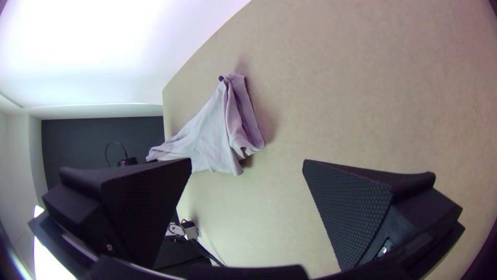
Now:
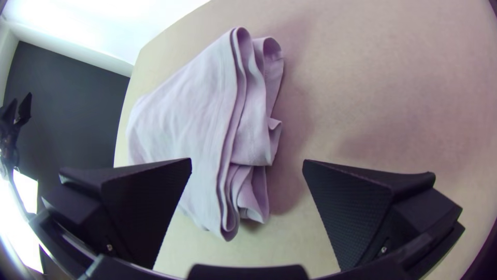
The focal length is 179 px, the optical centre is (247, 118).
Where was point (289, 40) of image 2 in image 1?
[249, 63]
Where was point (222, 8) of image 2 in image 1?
[211, 50]
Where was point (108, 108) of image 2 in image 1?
[147, 148]
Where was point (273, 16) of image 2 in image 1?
[238, 51]
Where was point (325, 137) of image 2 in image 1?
[274, 102]
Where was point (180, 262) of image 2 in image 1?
[237, 215]
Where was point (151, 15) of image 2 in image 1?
[164, 65]
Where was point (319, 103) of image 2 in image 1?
[267, 89]
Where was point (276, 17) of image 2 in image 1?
[240, 51]
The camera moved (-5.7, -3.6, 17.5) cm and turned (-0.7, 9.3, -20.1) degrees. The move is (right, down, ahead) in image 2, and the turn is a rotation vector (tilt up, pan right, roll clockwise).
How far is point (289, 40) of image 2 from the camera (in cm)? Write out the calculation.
Match in image 1: (249, 63)
Lens distortion: too large to triangulate
Estimated depth ≈ 16.6 cm
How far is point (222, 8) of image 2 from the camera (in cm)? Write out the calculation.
Match in image 1: (211, 50)
Lens distortion: too large to triangulate
Estimated depth ≈ 26.6 cm
